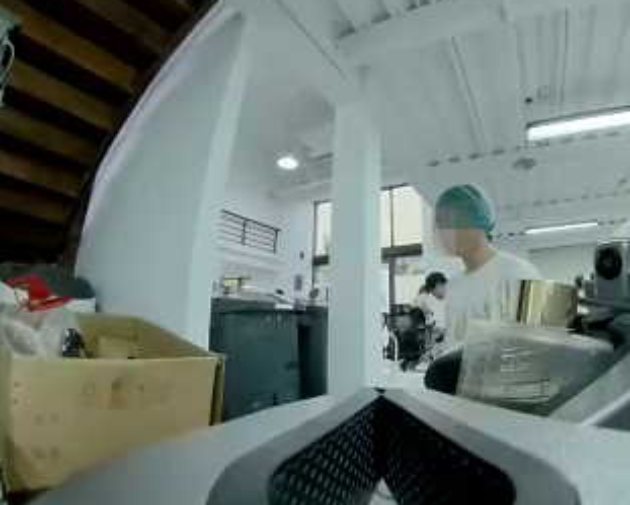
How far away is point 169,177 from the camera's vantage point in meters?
1.37

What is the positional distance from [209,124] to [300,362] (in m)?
1.38

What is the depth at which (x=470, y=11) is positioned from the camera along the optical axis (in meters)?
1.18

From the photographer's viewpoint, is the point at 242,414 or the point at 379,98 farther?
the point at 379,98

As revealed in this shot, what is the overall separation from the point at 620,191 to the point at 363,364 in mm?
4622

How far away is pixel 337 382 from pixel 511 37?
2165 mm

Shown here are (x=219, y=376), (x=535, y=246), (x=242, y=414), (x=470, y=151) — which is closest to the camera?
(x=219, y=376)

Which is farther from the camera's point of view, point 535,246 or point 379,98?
point 535,246

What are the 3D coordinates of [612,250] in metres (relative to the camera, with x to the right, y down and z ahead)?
(0.160, 0.000, 0.117)

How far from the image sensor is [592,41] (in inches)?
47.86

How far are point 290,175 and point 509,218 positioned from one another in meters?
4.67

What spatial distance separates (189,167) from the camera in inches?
49.76

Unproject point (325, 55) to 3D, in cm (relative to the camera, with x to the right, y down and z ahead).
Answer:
(1.6, -109.9, 155.5)

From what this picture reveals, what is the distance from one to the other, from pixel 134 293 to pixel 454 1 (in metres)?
2.16

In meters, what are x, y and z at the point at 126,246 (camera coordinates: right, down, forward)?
(-0.973, -0.028, 1.529)

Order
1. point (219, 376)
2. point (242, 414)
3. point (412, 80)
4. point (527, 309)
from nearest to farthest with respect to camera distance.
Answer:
point (527, 309) < point (219, 376) < point (242, 414) < point (412, 80)

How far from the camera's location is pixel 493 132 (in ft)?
7.92

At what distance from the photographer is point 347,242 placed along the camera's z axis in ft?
5.72

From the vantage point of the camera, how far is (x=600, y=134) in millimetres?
2087

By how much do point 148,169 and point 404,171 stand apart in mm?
2457

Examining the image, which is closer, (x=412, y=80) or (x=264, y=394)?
(x=264, y=394)

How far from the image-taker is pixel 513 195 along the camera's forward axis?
145.21 inches

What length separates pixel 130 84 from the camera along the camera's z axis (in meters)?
1.54
